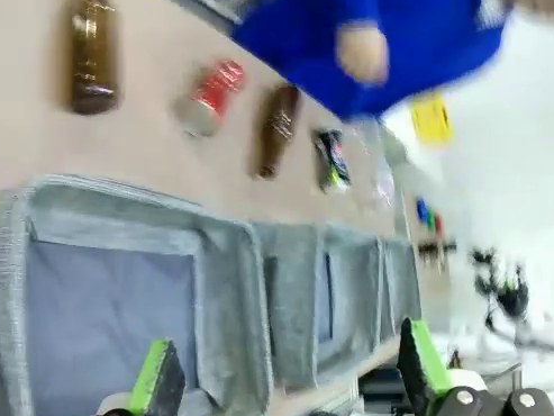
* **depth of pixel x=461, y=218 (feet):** 10
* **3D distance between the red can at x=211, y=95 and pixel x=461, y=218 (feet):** 10
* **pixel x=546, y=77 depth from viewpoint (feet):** 9
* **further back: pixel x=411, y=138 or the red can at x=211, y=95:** pixel x=411, y=138
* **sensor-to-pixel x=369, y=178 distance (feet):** 4
